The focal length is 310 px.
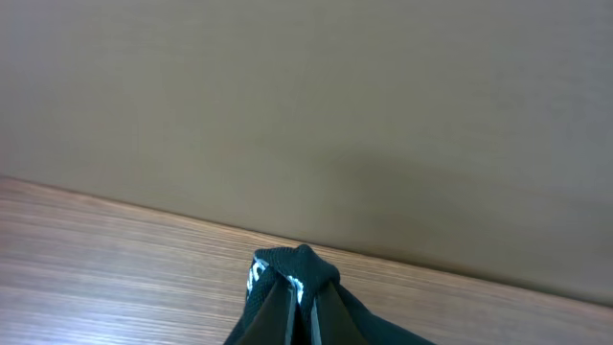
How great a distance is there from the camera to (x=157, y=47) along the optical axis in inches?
8.87

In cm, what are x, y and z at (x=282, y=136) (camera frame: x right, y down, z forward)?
(-2.2, -3.3, 27.6)

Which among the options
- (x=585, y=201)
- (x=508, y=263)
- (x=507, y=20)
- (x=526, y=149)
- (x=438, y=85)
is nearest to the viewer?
(x=507, y=20)

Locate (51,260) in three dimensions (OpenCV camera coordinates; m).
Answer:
(-0.288, 0.098, 0.346)

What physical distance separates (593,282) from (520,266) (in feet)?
0.321

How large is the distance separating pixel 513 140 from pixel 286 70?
0.607ft

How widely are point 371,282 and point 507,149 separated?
22.8cm

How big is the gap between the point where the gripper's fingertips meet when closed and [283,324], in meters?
0.034

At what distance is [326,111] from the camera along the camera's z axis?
0.248m

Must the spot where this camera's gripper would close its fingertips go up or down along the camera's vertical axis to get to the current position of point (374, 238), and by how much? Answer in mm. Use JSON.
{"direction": "down", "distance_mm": 47}

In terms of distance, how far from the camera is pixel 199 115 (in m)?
0.270

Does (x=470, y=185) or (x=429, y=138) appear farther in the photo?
(x=470, y=185)

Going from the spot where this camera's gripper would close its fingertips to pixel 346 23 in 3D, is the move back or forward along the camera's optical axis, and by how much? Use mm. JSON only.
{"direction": "forward", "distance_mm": 99}

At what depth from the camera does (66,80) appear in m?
0.260

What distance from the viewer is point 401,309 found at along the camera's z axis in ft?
1.239

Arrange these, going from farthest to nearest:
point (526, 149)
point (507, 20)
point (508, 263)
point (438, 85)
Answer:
point (508, 263) → point (526, 149) → point (438, 85) → point (507, 20)

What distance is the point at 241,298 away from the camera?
0.353m

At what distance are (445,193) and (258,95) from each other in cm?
20.0

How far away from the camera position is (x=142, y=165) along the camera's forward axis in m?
0.337

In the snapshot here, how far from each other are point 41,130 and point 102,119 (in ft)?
0.277

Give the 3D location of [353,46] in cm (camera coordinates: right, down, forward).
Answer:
(3.1, -8.4, 20.5)

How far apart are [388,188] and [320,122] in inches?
4.10

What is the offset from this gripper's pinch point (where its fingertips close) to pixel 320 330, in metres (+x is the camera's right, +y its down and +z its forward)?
(0.004, -0.003, -0.035)

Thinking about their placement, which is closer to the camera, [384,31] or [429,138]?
[384,31]

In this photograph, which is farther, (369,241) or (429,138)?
(369,241)

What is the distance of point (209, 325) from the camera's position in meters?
0.330

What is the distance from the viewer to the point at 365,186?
0.312 metres
